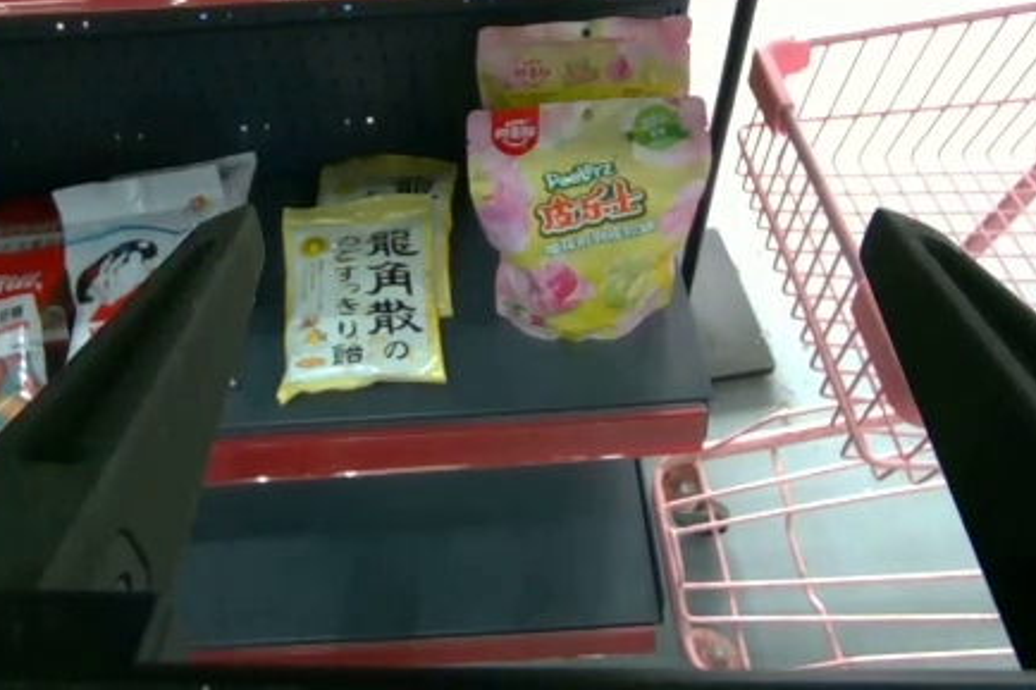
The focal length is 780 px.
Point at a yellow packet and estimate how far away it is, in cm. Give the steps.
Position in the image: (361, 309)
Endpoints: (287, 302), (430, 292)
Span in pixels = sqrt((430 - 287)**2 + (302 - 292)**2) = 143 px
Physical span ~ 11.8 cm
Distance = focal length * physical span / span in pixels = 780 * 11.8 / 143 = 64.4 cm
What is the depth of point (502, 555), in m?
0.945
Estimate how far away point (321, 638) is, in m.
0.879
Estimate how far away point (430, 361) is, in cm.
61.4
